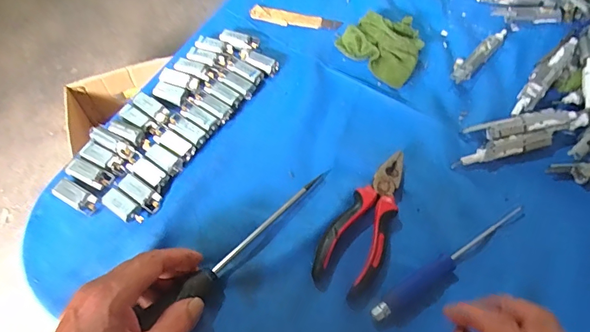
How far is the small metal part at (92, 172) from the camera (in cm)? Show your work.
Edge pixels: (68, 163), (110, 185)
Actual size across the line of sight ~ 4.7 cm
Apparent size = sqrt((110 - 68)**2 + (185 - 163)**2) = 47 px
Focal length ~ 420 px
Distance = focal length * actual size / apparent size = 420 * 4.7 / 47 = 42.0 cm
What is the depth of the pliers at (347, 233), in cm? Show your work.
Edge pixels: (403, 155), (347, 296)
Actual size across the line of sight ~ 14.7 cm
Apparent size = sqrt((403 - 347)**2 + (296 - 155)**2) = 152 px
Distance = focal length * actual size / apparent size = 420 * 14.7 / 152 = 40.6 cm
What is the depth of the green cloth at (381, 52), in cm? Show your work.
Edge pixels: (346, 26), (411, 74)
Actual size across the line of sight ~ 9.7 cm
Apparent size = sqrt((411 - 346)**2 + (74 - 26)**2) = 81 px
Distance = focal length * actual size / apparent size = 420 * 9.7 / 81 = 50.3 cm
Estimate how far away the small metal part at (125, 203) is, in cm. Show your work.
Edge pixels: (104, 194), (142, 222)
Actual size across the line of sight ~ 4.5 cm
Apparent size = sqrt((142 - 104)**2 + (222 - 194)**2) = 47 px
Distance = focal length * actual size / apparent size = 420 * 4.5 / 47 = 40.2 cm
